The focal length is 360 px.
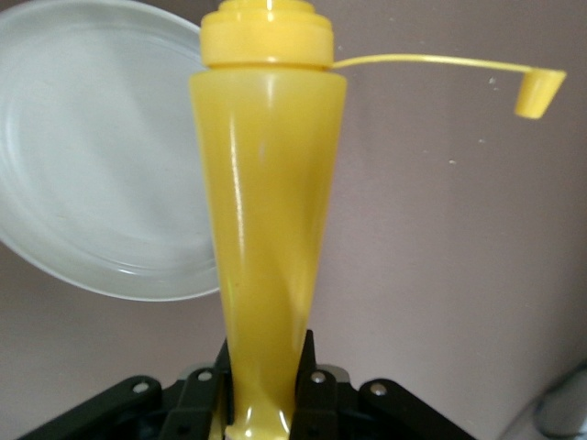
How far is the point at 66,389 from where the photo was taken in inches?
14.26

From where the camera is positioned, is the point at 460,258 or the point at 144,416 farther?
the point at 460,258

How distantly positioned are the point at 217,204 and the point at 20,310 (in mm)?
298

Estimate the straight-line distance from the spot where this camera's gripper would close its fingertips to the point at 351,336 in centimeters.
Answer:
23.1

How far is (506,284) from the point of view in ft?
1.18

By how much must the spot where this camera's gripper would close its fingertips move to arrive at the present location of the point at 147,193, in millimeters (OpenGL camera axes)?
(-90, 78, -77)

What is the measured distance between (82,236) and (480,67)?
29.2 cm

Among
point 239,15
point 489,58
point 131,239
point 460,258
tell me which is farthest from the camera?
point 460,258

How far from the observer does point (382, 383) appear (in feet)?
0.36

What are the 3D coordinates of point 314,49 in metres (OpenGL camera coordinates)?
(0.004, 0.041, -0.083)

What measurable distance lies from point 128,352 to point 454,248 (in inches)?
12.71

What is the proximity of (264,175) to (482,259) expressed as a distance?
12.23 inches

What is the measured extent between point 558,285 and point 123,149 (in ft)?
1.41

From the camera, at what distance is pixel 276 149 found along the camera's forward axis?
86 mm

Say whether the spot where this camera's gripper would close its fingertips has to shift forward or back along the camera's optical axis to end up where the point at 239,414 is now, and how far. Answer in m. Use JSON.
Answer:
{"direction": "back", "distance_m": 0.043}

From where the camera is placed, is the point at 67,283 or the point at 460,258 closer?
the point at 67,283

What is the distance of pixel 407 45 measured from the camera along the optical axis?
0.21 meters

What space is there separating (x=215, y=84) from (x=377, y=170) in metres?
0.20

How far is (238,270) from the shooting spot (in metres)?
0.10

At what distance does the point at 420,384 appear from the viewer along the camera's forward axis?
45.6 centimetres

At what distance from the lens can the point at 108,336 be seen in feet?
1.07

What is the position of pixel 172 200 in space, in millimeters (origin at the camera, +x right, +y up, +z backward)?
(-85, 15, -246)

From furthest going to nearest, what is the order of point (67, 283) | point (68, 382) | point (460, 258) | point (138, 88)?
point (68, 382)
point (460, 258)
point (67, 283)
point (138, 88)

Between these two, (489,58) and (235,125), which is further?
(489,58)

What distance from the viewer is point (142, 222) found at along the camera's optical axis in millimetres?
252

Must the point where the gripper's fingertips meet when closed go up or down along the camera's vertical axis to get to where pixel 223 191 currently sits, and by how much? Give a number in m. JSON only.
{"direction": "up", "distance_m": 0.068}

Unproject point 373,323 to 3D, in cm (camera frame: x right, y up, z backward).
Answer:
(8.1, -10.5, -36.7)
